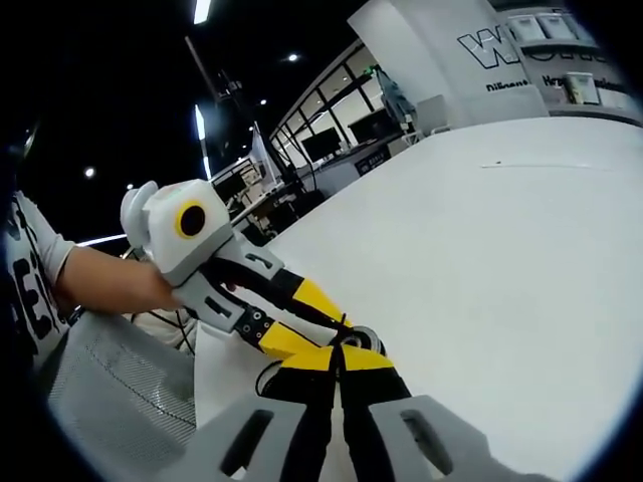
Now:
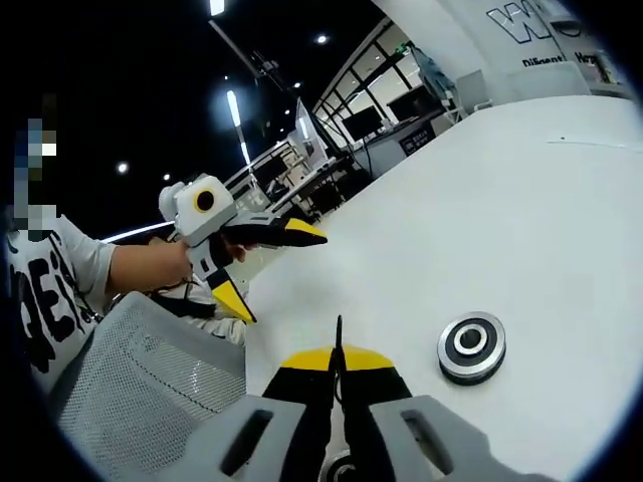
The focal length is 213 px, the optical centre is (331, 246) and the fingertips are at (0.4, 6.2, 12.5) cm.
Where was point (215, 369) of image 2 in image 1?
[173, 380]
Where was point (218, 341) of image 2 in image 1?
[176, 353]
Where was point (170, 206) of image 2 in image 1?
[136, 220]
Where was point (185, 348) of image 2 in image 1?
[147, 358]
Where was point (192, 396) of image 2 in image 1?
[156, 403]
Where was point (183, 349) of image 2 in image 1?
[146, 359]
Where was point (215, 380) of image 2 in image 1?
[173, 392]
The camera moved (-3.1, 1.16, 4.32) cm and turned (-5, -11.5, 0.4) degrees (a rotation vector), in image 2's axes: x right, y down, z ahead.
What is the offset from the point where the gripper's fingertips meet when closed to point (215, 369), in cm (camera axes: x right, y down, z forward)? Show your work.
Same point in image 1: (173, 380)
Lens distortion: too large to triangulate
Depth by eye: about 20.6 cm
Right of the camera: about -14.5 cm
Down from the camera: about 15.4 cm
From the fingertips = (right, down, depth) - fingertips = (-14.5, 15.4, 20.6) - (0.4, 6.2, 12.5) = (-14.9, 9.2, 8.1) cm
Between the fingers? no
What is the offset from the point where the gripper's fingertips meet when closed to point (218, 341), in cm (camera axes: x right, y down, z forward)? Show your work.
Same point in image 1: (176, 353)
Lens distortion: too large to triangulate
Depth by eye: about 25.3 cm
Right of the camera: about -16.1 cm
Down from the camera: about 13.7 cm
From the fingertips = (right, down, depth) - fingertips = (-16.1, 13.7, 25.3) - (0.4, 6.2, 12.5) = (-16.5, 7.5, 12.8) cm
Between the fingers? no
